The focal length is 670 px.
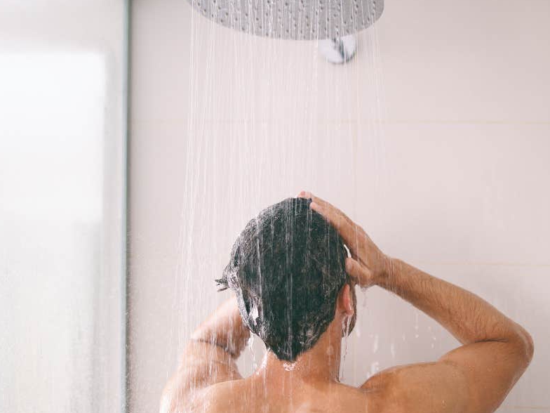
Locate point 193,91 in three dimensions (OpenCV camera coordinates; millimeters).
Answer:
(-163, -229, 1348)

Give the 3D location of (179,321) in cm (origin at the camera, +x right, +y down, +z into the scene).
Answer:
(-19, 23, 134)

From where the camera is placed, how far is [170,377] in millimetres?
1331

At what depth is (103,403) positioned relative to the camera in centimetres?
129

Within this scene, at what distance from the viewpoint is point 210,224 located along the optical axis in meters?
1.33

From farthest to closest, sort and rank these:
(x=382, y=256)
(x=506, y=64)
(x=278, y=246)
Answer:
1. (x=506, y=64)
2. (x=382, y=256)
3. (x=278, y=246)

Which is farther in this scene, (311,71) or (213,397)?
(311,71)

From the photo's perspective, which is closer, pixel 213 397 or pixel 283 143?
pixel 213 397

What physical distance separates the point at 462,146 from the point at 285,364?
1.95 ft

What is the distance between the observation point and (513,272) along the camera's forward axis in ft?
4.12

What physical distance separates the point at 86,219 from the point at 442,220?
0.66 meters

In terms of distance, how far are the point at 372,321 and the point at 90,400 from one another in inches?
21.4

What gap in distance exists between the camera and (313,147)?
1292mm

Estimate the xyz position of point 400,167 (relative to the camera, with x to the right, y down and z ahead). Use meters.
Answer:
(0.24, -0.07, 1.29)

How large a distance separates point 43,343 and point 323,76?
27.2 inches

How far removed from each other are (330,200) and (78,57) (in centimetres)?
52

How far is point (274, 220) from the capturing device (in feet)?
2.90

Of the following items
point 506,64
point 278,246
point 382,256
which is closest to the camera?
point 278,246

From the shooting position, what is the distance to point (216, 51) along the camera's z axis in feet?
4.37

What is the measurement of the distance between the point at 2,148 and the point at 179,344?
0.55 m

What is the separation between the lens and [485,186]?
1.27m

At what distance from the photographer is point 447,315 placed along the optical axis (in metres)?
1.03
